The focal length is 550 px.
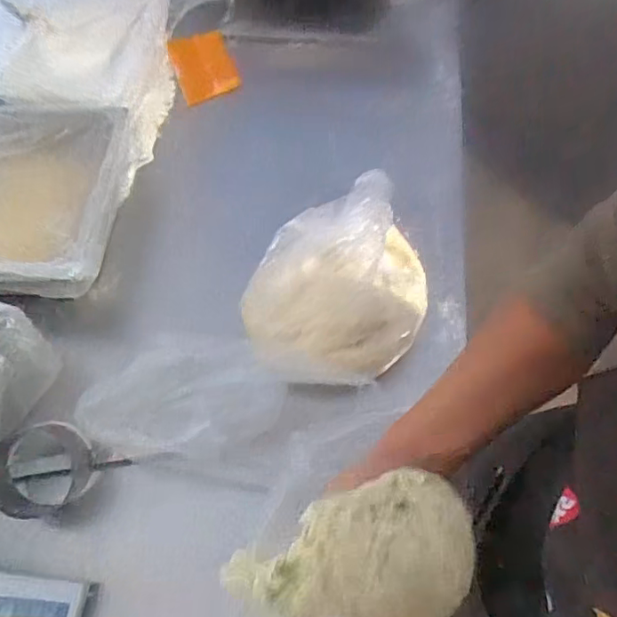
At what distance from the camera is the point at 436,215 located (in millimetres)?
909

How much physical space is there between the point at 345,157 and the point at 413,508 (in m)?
1.063

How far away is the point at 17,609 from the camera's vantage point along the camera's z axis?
605 mm

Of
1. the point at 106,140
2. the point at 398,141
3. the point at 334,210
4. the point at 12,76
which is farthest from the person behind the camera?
the point at 398,141

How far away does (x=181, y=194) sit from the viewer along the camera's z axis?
1.124 metres

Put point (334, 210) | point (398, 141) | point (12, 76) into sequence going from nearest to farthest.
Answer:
point (334, 210) < point (12, 76) < point (398, 141)

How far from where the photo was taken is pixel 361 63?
1275mm

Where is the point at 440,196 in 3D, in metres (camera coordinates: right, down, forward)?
(0.234, -0.200, 0.959)

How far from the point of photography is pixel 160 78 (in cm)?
108.4

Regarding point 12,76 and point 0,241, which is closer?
point 0,241

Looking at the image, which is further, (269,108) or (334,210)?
(269,108)

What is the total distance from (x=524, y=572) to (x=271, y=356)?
1.211 ft

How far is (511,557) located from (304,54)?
102.0 centimetres

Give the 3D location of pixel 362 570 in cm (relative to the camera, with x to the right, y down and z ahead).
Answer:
(3.5, 16.8, 36.2)

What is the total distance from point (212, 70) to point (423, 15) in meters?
0.498

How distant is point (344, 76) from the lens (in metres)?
1.144

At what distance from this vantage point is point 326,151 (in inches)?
50.78

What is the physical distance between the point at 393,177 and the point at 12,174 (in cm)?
80.8

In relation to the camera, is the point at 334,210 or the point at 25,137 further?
the point at 25,137

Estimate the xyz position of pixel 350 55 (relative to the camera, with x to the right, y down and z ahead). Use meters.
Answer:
(0.096, -0.575, 1.225)

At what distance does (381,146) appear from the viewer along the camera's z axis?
4.159 feet

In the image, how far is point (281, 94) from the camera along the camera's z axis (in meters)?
1.132

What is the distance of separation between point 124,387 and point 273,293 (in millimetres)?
216
